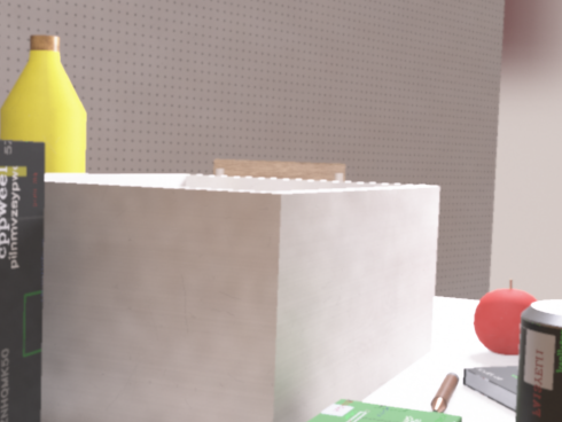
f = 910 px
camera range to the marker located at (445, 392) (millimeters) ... 708
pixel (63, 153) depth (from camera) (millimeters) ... 946
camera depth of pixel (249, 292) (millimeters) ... 563
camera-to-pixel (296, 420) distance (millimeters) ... 596
